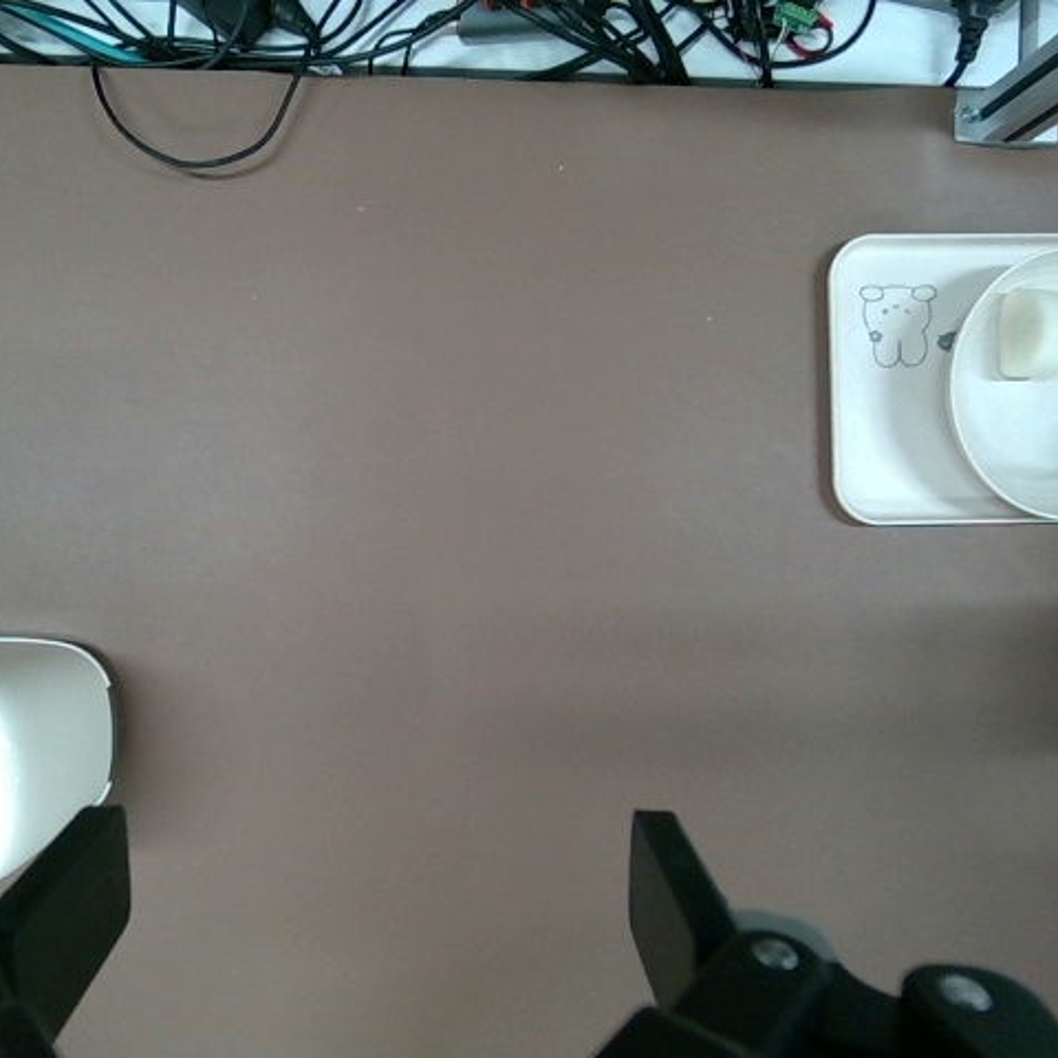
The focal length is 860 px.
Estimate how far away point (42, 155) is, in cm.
64.8
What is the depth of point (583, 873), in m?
0.651
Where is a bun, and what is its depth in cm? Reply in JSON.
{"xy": [1041, 336], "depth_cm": 64.0}
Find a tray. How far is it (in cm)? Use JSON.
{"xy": [889, 474], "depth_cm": 65.7}
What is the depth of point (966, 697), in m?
0.660
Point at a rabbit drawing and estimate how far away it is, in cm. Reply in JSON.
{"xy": [900, 322], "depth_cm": 65.9}
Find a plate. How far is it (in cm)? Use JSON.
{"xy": [1041, 474], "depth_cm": 65.8}
